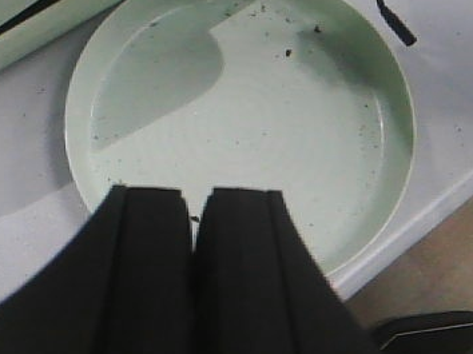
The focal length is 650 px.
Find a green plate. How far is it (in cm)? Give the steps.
Location: (230, 76)
Edges: (79, 61), (412, 150)
Apparent size = √((412 − 79)² + (150 − 61)²) = 345 px
True size ≈ 18.3 cm
Depth = focal length × true size ÷ apparent size = 650 × 18.3 ÷ 345 = 34.5 cm
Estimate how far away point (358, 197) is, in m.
0.345
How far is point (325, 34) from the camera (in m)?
0.380
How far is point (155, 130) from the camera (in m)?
0.357
